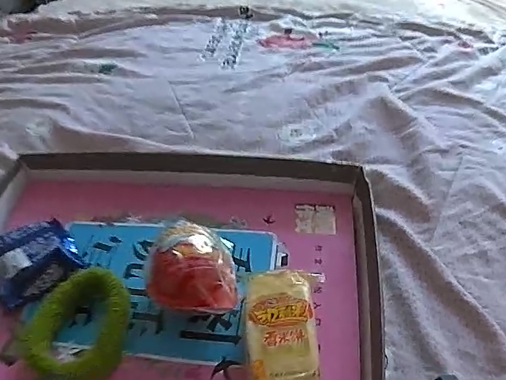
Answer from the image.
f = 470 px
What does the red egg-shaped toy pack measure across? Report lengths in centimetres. 5.2
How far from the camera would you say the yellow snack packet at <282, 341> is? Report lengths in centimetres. 25.6
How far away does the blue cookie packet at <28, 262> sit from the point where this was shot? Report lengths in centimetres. 30.5
